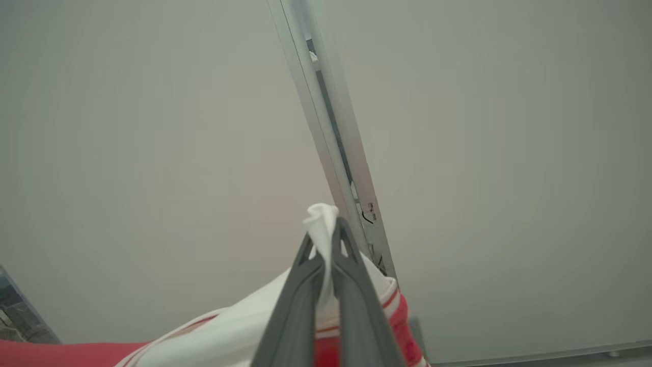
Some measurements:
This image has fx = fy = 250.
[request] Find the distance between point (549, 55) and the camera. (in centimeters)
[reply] 33.1 centimeters
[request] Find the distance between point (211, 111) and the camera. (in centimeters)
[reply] 47.7 centimeters
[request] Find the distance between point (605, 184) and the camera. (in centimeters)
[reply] 35.8 centimeters
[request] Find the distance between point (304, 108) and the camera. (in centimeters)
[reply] 43.8 centimeters
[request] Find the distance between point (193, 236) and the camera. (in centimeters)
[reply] 58.1 centimeters
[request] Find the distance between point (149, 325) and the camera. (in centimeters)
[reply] 71.7 centimeters
